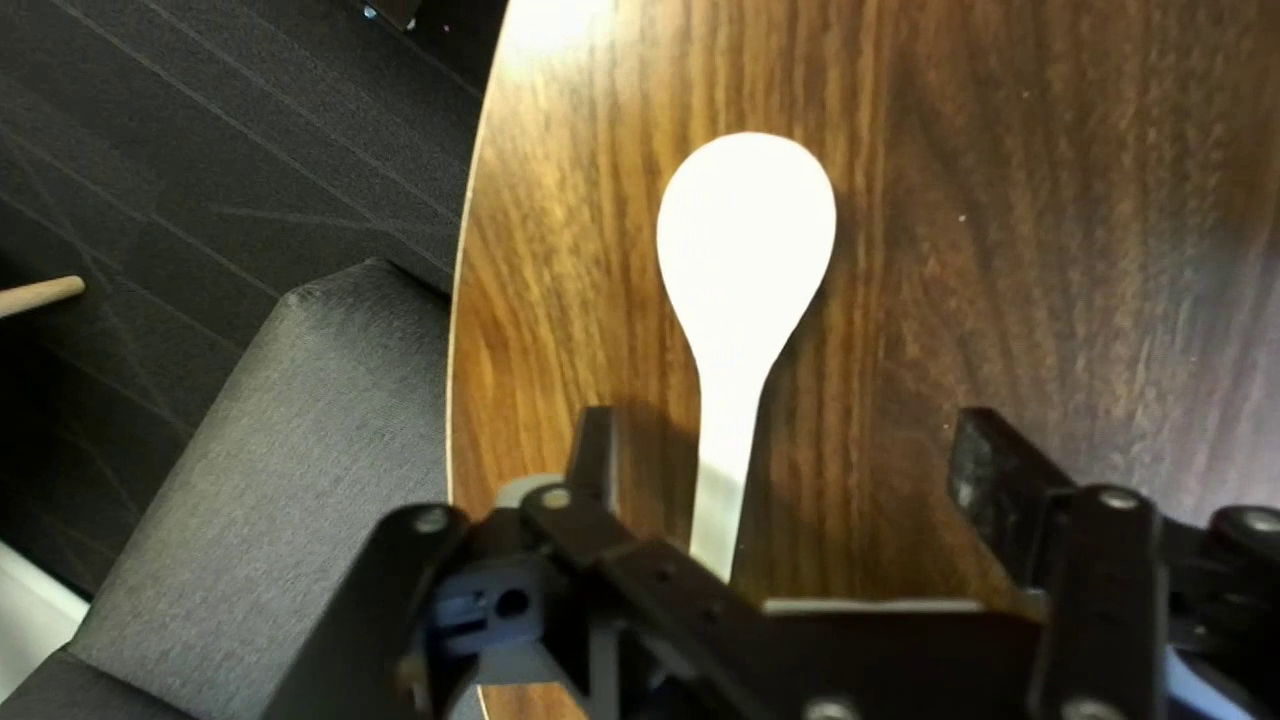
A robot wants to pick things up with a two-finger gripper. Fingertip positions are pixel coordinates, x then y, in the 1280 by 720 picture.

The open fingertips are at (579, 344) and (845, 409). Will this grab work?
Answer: Yes

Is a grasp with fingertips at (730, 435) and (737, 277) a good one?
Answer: No

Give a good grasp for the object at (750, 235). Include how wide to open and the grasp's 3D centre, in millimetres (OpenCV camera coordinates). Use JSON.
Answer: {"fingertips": [[650, 359], [817, 358]], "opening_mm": 40, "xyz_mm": [21, -1, 174]}

